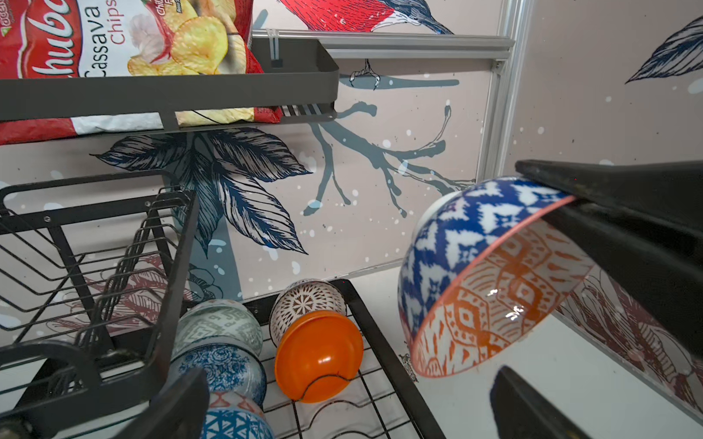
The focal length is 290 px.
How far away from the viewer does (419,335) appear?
0.395 ft

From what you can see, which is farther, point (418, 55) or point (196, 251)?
point (196, 251)

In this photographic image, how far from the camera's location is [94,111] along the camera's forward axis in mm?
284

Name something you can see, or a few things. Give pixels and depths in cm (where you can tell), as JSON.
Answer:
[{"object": "dish rack", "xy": [171, 283]}, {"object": "orange bowl", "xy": [317, 358], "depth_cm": 38.9}, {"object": "blue-and-orange bowl", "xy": [472, 283]}]

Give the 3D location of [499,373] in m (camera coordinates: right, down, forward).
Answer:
(0.045, 0.044, 0.090)

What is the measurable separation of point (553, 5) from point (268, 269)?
0.684 metres

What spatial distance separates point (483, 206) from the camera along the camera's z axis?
11.7 centimetres

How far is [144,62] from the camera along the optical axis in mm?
307

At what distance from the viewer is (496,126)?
63.0 cm

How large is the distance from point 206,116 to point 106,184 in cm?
26.1

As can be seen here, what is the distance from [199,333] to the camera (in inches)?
13.79

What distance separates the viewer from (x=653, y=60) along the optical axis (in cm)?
39.2

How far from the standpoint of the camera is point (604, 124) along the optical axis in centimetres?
45.8

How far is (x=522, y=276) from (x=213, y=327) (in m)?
0.339

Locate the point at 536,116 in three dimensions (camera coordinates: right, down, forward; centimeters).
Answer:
(35.5, -18.6, 56.2)

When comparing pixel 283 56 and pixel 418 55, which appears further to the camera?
pixel 418 55

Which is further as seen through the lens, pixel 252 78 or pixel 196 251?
pixel 196 251

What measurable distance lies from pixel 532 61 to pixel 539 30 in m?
0.048
